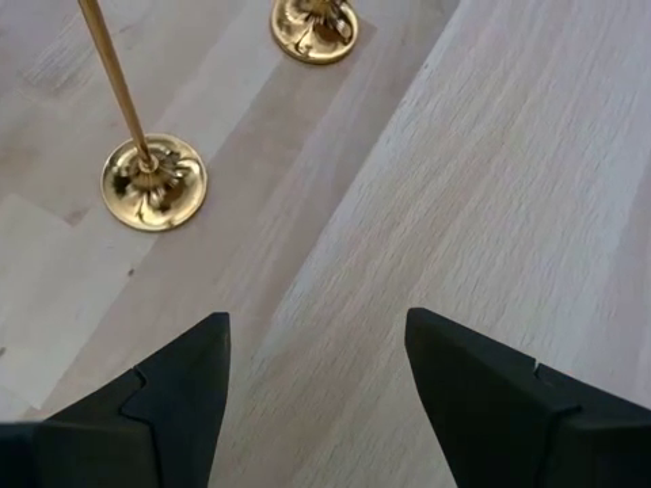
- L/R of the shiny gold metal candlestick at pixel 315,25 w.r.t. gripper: right
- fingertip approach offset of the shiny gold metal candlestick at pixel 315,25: 26.5 centimetres
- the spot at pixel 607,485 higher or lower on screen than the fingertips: lower
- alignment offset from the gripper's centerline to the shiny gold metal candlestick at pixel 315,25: 1.9 centimetres to the right / 10.1 centimetres up
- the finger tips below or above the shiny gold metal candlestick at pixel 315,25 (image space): below
